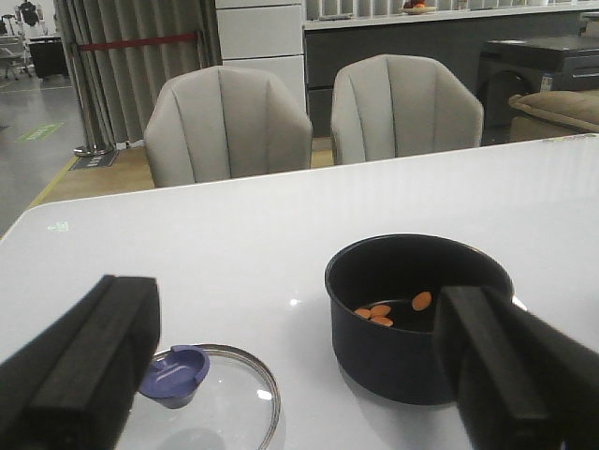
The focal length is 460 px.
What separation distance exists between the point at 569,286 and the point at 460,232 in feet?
0.562

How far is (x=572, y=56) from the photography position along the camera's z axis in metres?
1.916

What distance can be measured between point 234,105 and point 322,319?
102.3 centimetres

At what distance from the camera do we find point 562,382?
72 mm

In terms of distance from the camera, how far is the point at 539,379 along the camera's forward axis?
0.076 meters

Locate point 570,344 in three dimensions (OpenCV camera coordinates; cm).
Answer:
(4.6, 2.4, 7.8)

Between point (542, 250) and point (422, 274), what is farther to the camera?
point (542, 250)

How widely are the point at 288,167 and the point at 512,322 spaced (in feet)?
4.342

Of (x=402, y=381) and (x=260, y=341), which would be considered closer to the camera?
(x=402, y=381)

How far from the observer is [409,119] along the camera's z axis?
4.852 feet

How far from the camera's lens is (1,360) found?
498 mm

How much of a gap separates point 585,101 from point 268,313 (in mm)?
1616

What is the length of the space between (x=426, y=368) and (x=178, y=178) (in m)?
1.095

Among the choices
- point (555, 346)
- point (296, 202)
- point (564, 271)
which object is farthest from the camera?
point (296, 202)

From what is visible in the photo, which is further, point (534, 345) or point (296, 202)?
point (296, 202)

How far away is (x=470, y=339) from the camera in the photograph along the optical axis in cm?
8.9

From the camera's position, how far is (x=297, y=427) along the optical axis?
39.5 centimetres

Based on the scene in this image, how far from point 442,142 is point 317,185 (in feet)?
2.343

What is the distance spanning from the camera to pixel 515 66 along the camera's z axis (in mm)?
2193

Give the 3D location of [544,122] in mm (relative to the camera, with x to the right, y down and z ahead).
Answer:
(937, -314, 1778)

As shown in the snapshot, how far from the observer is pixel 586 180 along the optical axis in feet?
2.783

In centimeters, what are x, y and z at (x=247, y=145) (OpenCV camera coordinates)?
(-16.5, -18.2, 143.3)

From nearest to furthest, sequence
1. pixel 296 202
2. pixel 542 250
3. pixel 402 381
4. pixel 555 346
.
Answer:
pixel 555 346 < pixel 402 381 < pixel 542 250 < pixel 296 202
